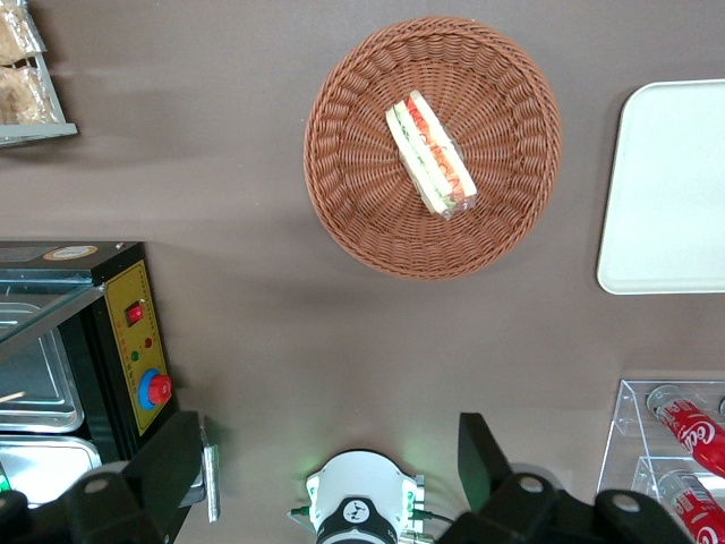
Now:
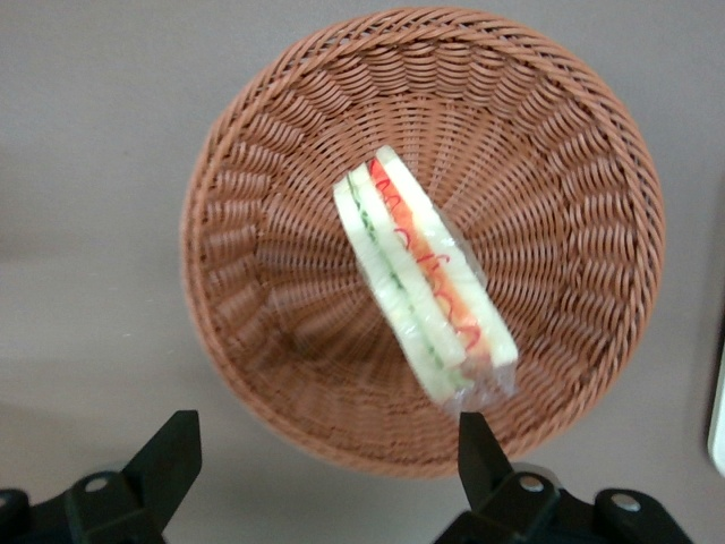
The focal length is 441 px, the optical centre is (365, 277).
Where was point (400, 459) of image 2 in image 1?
[418, 269]
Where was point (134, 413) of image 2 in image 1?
[258, 252]
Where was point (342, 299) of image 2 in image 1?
[387, 179]
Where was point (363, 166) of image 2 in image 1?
[402, 101]
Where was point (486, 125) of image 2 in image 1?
[471, 78]
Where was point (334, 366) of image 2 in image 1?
[380, 221]
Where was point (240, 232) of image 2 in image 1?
[332, 139]
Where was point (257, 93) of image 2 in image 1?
[350, 60]
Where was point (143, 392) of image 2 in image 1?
[265, 239]
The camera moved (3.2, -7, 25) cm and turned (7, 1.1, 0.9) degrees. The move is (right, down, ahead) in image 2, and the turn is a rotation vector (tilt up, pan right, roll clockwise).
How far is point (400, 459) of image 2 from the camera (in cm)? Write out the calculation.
Same point in image 1: (418, 269)
Lens distortion: small
Corrected for the turn = (418, 269) rotated by (-7, -1.1, -0.9) degrees = (410, 322)
Shift in y = 322 - 459 = -137 px
Pixels from centre = 322 - 277 = 45 px
Depth = (focal length * move down - pixels from centre * move ahead) / shift = (441 * (-7) - 45 * 25) / (-137) = (-3087 - 1125) / (-137) = -4212 / (-137) = 30.7 cm
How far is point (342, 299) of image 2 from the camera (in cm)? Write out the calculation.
Same point in image 1: (387, 179)
Lens distortion: small
Corrected for the turn = (387, 179) rotated by (-7, -1.1, -0.9) degrees = (377, 234)
Shift in y = 234 - 299 = -65 px
Pixels from centre = 234 - 277 = -43 px
Depth = (focal length * move down - pixels from centre * move ahead) / shift = (441 * (-7) - (-43) * 25) / (-65) = (-3087 - (-1075)) / (-65) = -2012 / (-65) = 31.0 cm
